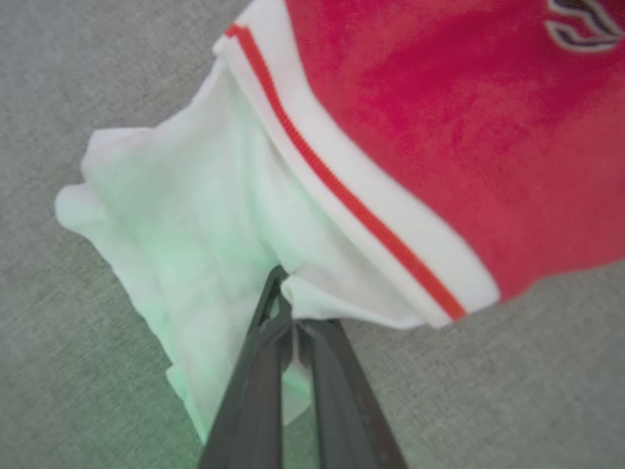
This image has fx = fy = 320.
camera-to-point <141, 362> distance (millimeters):
107
depth of point <96, 84> (millimeters):
115
point <603, 399> observed depth (millimeters):
110
point <448, 329> camera distance (millimeters):
108
d(point <461, 434>, point <141, 362>) (millimeters):
109
point <461, 434> observed depth (millimeters):
107
point <366, 336> depth (millimeters):
107
depth reading for point <165, 391> (millimeters):
106
